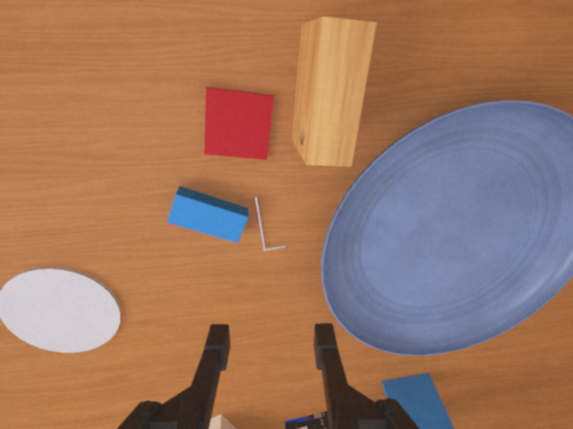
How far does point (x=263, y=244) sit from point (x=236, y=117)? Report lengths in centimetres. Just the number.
11

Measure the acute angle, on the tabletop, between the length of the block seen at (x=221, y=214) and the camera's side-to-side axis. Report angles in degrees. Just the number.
23

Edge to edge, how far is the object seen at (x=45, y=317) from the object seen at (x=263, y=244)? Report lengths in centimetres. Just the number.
14

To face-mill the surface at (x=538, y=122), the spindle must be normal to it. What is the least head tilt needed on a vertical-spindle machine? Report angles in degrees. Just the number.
33

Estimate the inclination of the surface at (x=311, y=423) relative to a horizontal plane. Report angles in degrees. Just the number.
90

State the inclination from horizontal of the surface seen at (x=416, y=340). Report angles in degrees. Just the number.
39

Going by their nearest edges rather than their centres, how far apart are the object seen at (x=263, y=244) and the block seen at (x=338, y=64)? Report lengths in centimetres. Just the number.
5

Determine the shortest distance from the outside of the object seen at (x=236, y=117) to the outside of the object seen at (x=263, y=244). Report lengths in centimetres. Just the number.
3

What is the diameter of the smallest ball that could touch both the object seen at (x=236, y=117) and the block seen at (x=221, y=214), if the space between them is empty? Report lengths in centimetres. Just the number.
3

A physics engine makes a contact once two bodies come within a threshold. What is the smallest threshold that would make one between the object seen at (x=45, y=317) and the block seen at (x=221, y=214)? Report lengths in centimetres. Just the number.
9

